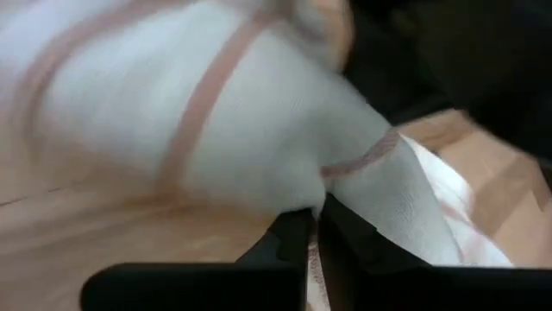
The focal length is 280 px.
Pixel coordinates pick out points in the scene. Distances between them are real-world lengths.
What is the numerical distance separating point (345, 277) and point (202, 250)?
7.1 centimetres

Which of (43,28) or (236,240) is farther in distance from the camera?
(236,240)

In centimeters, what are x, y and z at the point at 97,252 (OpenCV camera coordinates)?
(-6.3, 3.3, 9.6)

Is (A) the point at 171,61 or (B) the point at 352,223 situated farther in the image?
(A) the point at 171,61

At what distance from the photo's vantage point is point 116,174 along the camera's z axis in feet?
0.337

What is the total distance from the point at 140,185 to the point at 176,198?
14mm

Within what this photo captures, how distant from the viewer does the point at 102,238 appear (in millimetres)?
98

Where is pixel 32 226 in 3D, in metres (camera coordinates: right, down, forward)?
(-0.079, 0.022, 0.089)

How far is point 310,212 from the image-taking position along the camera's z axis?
0.087m

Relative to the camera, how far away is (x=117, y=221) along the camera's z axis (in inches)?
4.02

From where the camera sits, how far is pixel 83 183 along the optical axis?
0.098m

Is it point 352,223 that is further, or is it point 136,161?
point 136,161

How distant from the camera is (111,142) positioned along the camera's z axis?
0.327 ft

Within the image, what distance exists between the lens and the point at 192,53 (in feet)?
0.370

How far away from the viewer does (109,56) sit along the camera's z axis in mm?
101

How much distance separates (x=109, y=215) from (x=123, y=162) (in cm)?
2.0

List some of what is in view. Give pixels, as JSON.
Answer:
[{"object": "towel", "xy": [345, 176]}]
